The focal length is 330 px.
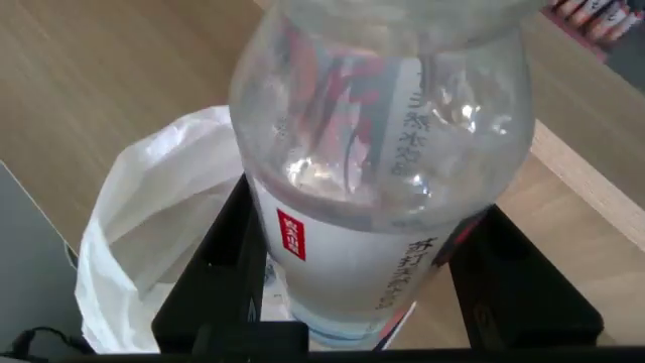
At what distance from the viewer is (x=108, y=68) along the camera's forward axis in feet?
1.546

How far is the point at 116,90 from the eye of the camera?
0.459 m

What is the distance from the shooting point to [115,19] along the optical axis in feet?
1.700

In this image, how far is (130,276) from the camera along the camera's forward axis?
0.328 metres

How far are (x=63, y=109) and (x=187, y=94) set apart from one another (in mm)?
155

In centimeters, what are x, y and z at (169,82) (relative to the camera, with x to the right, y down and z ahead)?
(-22.9, -14.6, 49.6)

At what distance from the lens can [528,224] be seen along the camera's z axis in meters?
0.458

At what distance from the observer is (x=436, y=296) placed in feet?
1.530

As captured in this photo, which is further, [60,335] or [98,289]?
[60,335]

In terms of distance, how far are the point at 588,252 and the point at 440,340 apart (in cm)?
22.9

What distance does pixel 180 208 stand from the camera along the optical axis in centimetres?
39.6

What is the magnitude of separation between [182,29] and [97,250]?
420mm

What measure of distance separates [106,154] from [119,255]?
5.67 inches

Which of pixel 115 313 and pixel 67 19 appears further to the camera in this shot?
pixel 67 19

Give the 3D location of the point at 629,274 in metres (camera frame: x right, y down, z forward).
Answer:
(0.403, 0.126, 0.425)

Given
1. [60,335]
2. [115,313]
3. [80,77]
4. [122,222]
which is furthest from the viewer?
[60,335]

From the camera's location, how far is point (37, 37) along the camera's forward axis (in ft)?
1.498
